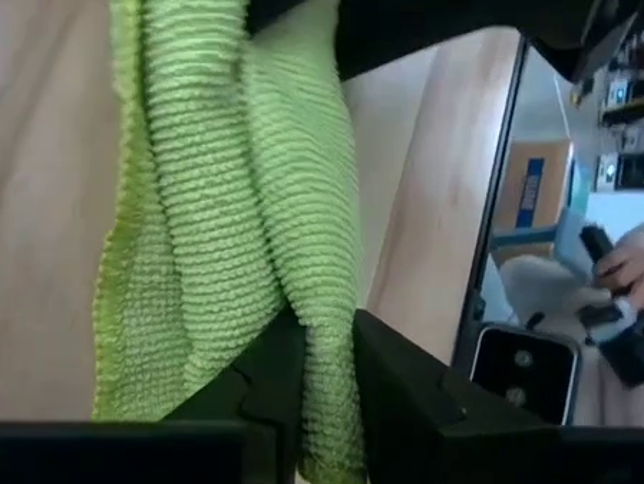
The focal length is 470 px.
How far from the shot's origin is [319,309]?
9.0 cm

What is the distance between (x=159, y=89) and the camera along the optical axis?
85 millimetres

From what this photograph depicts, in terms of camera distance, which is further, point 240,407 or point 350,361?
point 350,361

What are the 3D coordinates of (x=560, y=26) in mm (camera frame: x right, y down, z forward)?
(56, -51, 114)

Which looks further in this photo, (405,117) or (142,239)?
(405,117)

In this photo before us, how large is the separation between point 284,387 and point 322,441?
0.02 m

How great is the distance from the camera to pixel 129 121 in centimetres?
8.4

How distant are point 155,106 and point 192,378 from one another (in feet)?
0.18

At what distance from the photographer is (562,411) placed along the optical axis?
0.24 meters

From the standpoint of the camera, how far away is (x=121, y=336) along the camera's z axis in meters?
0.09

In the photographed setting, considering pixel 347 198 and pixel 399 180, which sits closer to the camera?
pixel 347 198

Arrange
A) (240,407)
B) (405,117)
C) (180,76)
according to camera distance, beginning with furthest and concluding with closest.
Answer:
(405,117) > (180,76) > (240,407)

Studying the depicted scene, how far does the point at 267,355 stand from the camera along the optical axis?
7.8 centimetres

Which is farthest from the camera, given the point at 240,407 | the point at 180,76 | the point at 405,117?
the point at 405,117

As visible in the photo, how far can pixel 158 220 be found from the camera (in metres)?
0.09

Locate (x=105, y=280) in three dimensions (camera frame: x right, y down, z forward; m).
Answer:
(-0.041, 0.007, 0.084)

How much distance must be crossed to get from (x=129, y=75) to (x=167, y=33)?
11 mm

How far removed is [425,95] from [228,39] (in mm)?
103

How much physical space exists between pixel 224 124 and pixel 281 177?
0.01 metres

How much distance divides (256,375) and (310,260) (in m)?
0.03

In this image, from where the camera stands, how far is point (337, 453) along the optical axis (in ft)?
0.28

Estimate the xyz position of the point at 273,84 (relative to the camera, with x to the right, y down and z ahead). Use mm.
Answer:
(-11, -34, 99)

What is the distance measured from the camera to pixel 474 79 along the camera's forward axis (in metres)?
0.21
